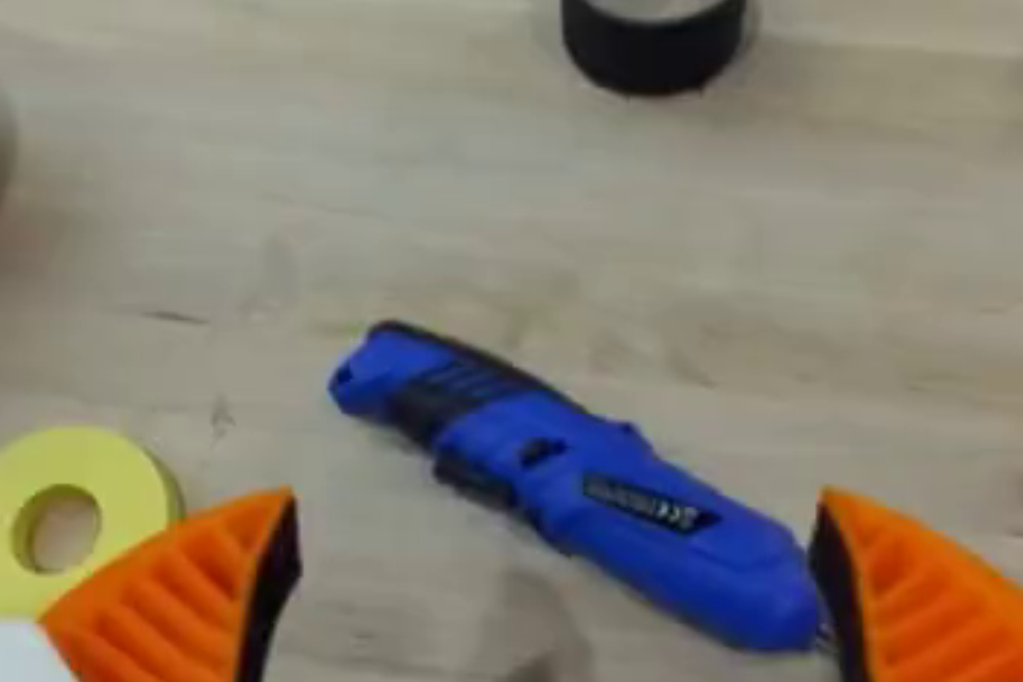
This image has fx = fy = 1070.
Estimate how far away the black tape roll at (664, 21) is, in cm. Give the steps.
Actual size ≈ 7.9 cm
Endpoints: (563, 21), (744, 21)
Size in the image = 744 − 563 = 181 px
Depth = focal length × actual size / size in the image = 1070 × 7.9 / 181 = 46.7 cm
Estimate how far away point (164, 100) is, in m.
0.51
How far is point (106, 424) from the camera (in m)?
0.45
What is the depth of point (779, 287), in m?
0.45
